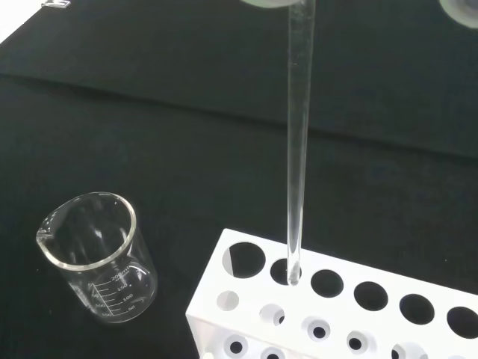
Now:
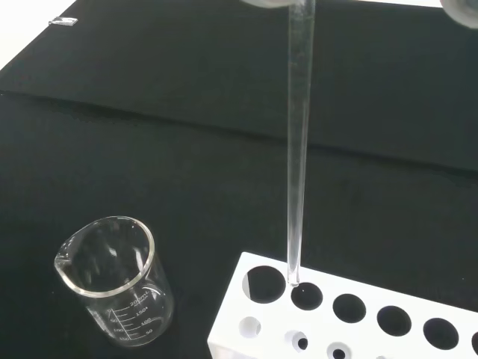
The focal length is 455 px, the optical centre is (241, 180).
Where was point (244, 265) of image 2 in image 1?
[225, 240]
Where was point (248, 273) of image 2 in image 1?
[229, 249]
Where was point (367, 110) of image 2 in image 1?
[357, 94]
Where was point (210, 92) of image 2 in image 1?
[201, 75]
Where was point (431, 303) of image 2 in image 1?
[409, 279]
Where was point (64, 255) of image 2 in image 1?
[46, 230]
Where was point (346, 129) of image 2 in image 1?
[335, 113]
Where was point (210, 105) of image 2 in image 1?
[200, 88]
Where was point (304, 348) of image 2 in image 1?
[281, 322]
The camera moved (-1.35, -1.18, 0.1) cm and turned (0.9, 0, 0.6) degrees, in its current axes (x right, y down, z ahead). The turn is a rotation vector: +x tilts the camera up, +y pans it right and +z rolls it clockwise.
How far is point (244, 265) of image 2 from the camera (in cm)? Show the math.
Same point in image 1: (225, 240)
Lens distortion: small
With the camera's turn undone = (225, 240) rotated by (-0.9, 0, -0.6) degrees = (226, 247)
Shift in x = 226 - 244 = -18 px
Pixels from centre = 226 - 241 = -15 px
Depth = (focal length × move right - pixels from centre × move ahead) / shift = (455 × (-1.35) - (-15) × 0.1) / (-18) = (-614.25 - (-1.5)) / (-18) = -612.75 / (-18) = 34.0 cm
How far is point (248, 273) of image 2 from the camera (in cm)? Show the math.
Same point in image 1: (229, 249)
Lens distortion: small
With the camera's turn undone = (229, 249) rotated by (-0.9, 0, -0.6) degrees = (230, 256)
Shift in x = 230 - 248 = -18 px
Pixels from centre = 230 - 241 = -11 px
Depth = (focal length × move right - pixels from centre × move ahead) / shift = (455 × (-1.35) - (-11) × 0.1) / (-18) = (-614.25 - (-1.1)) / (-18) = -613.15 / (-18) = 34.1 cm
